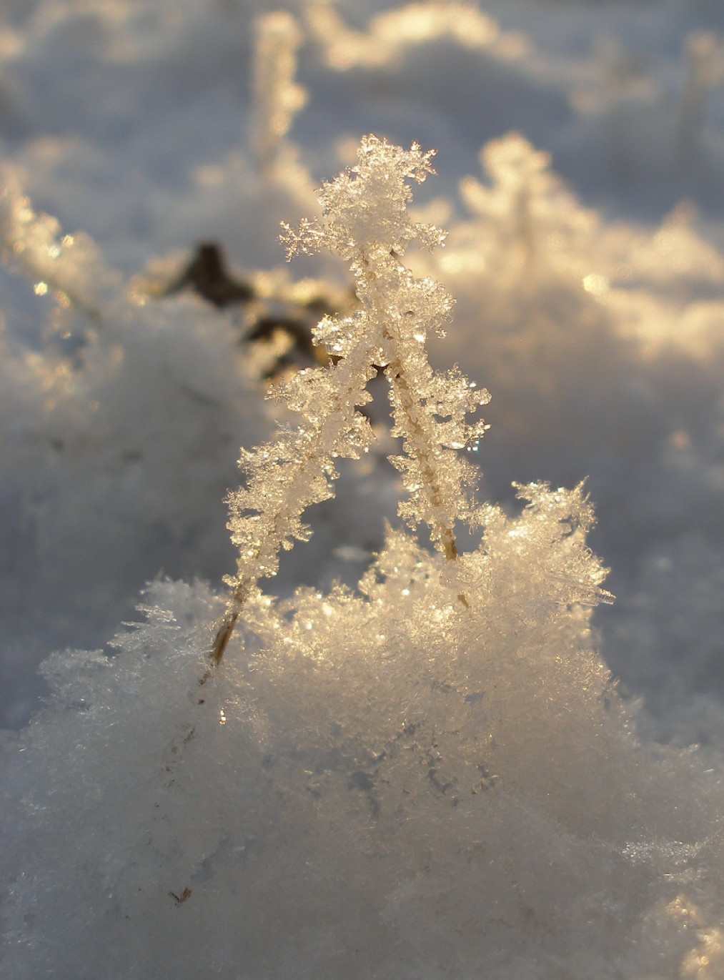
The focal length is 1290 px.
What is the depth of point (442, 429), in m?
0.142
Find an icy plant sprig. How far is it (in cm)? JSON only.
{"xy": [345, 379], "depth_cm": 13.7}
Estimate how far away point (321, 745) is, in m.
0.149
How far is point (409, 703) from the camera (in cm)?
14.7
